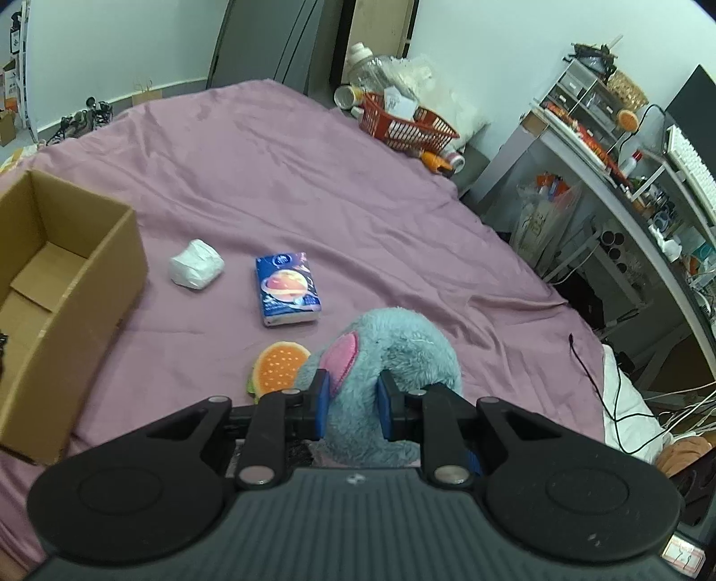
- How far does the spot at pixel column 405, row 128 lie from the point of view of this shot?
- The spot at pixel column 405, row 128 sits about 0.590 m away.
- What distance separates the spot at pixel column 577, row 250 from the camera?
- Around 0.748 m.
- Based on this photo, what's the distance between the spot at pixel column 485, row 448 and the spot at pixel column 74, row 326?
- Looks like 0.230 m.
